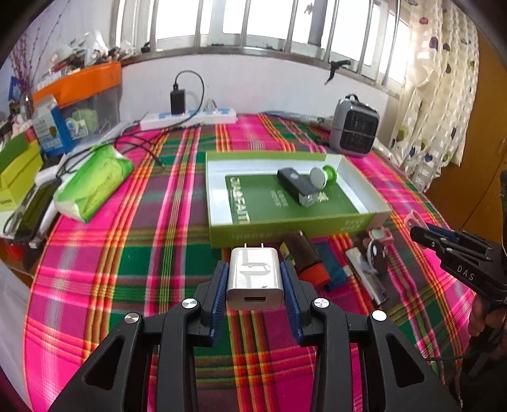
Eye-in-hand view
1. Identify whichever of the green wipes pack and the power strip lies farther from the camera. Reply in plain English.
Of the pair the green wipes pack and the power strip, the one farther out is the power strip.
2. Please work out how wide the white USB charger plug is. I need it in mm. Reply in plain English.
The breadth of the white USB charger plug is about 29 mm.
